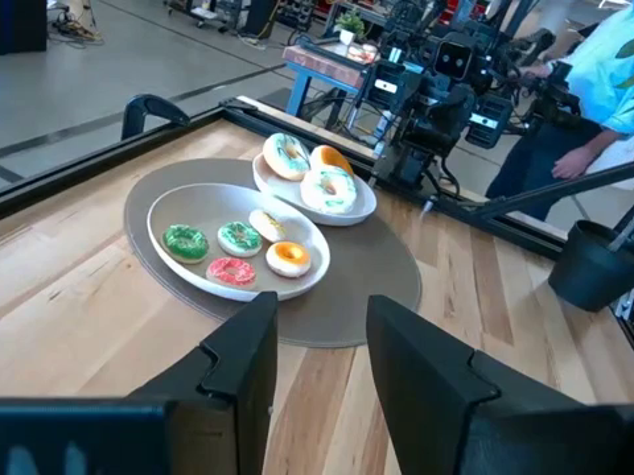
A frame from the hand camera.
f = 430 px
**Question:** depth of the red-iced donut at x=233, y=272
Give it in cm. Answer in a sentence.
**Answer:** Looking through the camera, the red-iced donut at x=233, y=272 is about 41.7 centimeters away.

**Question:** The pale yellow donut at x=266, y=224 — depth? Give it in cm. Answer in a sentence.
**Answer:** From the viewpoint of this photo, the pale yellow donut at x=266, y=224 is 49.0 centimeters away.

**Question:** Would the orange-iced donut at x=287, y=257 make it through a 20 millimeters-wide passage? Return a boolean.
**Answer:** false

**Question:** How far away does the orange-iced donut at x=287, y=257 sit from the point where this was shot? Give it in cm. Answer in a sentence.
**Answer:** The depth of the orange-iced donut at x=287, y=257 is 46.8 centimeters.

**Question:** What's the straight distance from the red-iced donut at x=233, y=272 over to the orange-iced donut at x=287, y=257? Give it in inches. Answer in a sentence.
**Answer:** Going straight from the red-iced donut at x=233, y=272 to the orange-iced donut at x=287, y=257 covers 2.9 inches.

